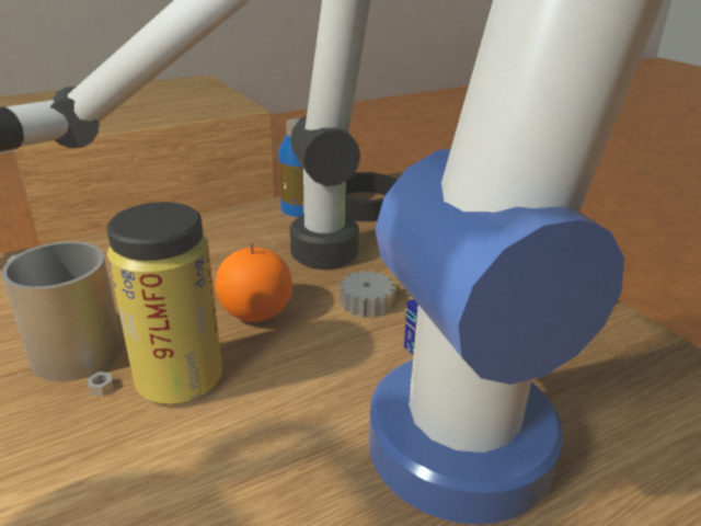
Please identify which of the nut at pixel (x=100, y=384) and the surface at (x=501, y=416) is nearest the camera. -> The surface at (x=501, y=416)
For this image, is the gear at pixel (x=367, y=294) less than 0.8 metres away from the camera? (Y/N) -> Y
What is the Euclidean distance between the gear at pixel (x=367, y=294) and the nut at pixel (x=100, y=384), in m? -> 0.225 metres
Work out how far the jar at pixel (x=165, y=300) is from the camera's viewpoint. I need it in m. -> 0.385 metres
